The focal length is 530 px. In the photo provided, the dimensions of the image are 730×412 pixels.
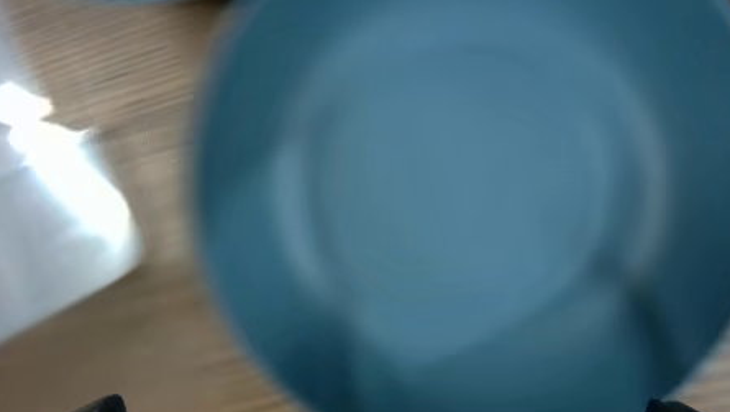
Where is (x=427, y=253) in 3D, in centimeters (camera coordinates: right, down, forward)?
(2.8, 2.1, 23.7)

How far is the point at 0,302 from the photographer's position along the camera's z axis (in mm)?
283

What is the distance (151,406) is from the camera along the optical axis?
27.2 cm

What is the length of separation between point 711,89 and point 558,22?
6.4 centimetres

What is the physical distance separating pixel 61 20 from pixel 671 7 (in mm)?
263

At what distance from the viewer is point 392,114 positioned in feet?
0.77

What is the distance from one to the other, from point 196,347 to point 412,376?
0.11 m

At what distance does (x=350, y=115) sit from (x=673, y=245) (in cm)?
14.7

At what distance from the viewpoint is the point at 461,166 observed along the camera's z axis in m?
0.23

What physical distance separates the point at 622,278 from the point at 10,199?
0.29 metres

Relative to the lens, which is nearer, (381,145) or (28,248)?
(381,145)

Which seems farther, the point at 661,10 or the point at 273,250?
the point at 273,250

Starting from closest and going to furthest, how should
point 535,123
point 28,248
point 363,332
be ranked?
1. point 535,123
2. point 363,332
3. point 28,248

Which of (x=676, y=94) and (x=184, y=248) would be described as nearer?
(x=676, y=94)

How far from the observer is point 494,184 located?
229 millimetres

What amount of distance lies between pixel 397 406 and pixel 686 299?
126 millimetres

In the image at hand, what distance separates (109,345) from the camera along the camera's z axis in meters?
0.27

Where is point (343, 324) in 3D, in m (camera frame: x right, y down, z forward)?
(-0.009, 0.055, 0.245)

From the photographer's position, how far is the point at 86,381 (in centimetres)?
27.8

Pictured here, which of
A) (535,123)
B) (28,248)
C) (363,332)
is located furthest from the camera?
(28,248)

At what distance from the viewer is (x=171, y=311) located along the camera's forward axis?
0.869 feet

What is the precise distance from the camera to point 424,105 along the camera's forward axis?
0.762 ft

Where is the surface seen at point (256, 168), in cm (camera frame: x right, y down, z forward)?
(-4.7, -1.6, 23.8)
